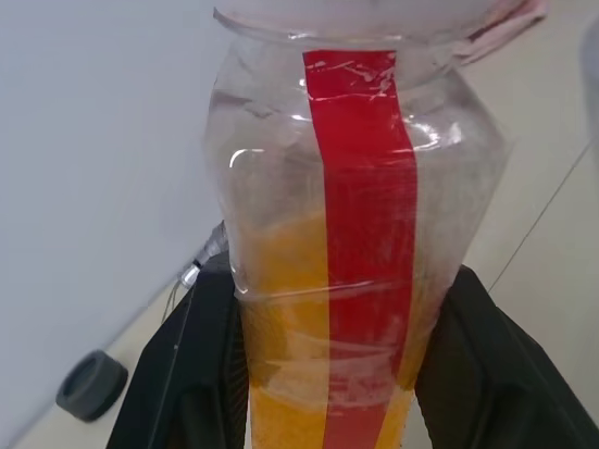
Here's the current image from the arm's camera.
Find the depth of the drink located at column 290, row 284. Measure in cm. 6.4 cm
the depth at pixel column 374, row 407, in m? 0.077 m
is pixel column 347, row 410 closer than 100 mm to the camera yep
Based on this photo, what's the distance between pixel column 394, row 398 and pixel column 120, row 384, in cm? 41.7 cm
